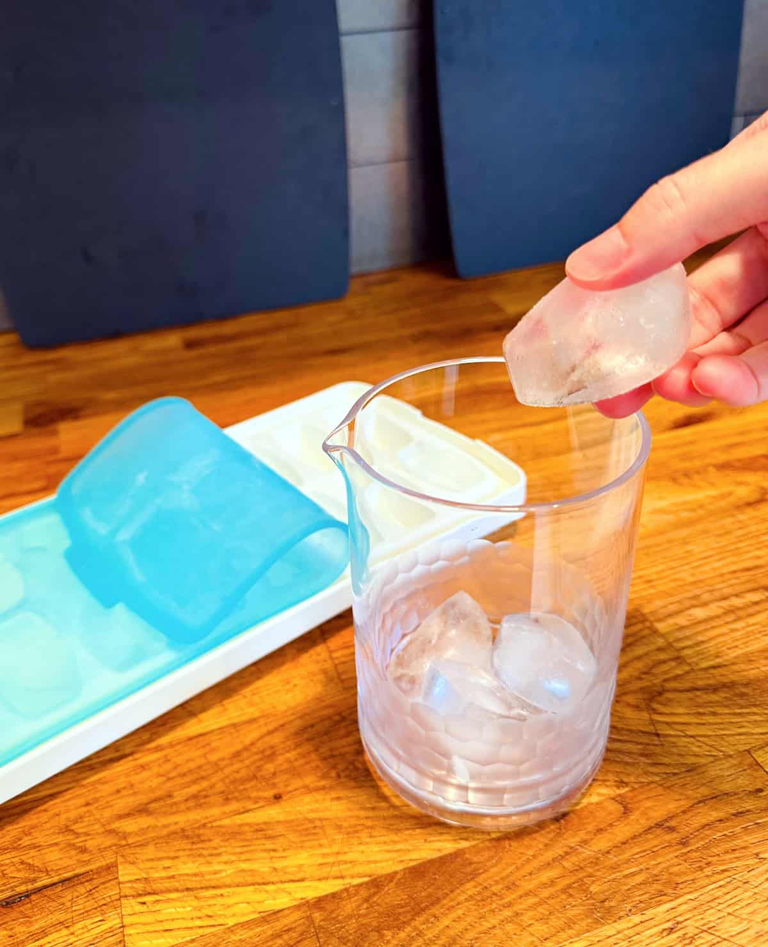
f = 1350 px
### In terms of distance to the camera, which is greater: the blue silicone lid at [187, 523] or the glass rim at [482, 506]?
The blue silicone lid

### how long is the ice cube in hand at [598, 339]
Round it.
5 centimetres

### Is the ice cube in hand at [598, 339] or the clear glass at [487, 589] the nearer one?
The ice cube in hand

